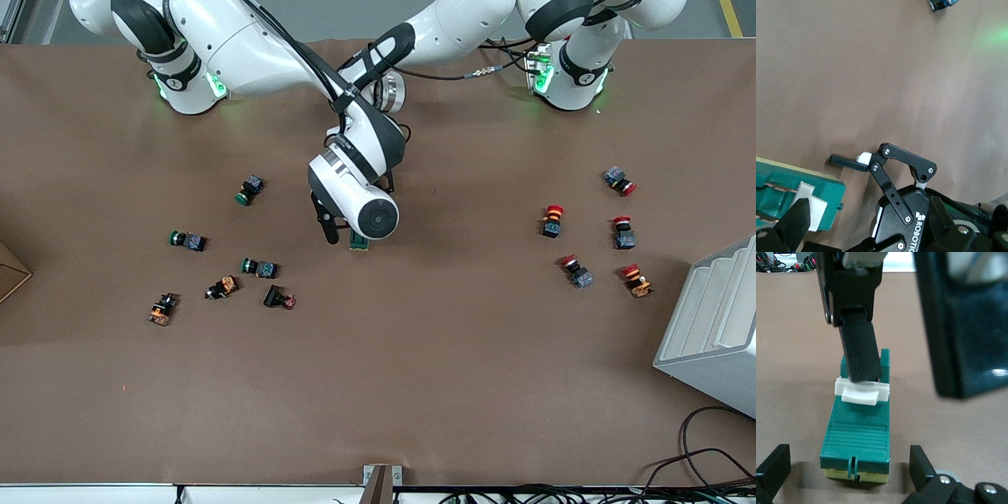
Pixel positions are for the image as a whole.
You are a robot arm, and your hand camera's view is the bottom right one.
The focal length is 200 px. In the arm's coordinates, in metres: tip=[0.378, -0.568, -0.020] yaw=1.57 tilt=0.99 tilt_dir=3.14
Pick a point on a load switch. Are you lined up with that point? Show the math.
Load switch: pixel (858, 430)
Going straight down, the gripper lands at: (849, 457)
Error right in the picture ≈ 0.008 m
Error up in the picture ≈ -0.005 m (measured in the arm's xy plane; from this camera angle, the point appears above the landing spot)
Picture right, in the arm's axes = (cos(yaw), sin(yaw)) = (cos(1.57), sin(1.57)) = (0.001, 1.000)
Picture up, in the arm's axes = (-sin(yaw), cos(yaw)) = (-1.000, 0.001)
Move = error right * picture right + error up * picture up = 0.008 * (0.001, 1.000) + (-0.005) * (-1.000, 0.001) = (0.005, 0.008) m
Target = tip + move = (0.378, -0.568) + (0.005, 0.008) = (0.383, -0.560) m
Distance to move = sqrt(0.005^2 + 0.008^2) = 0.009 m
Lined up (within 0.02 m)? 0.009 < 0.02, so yes
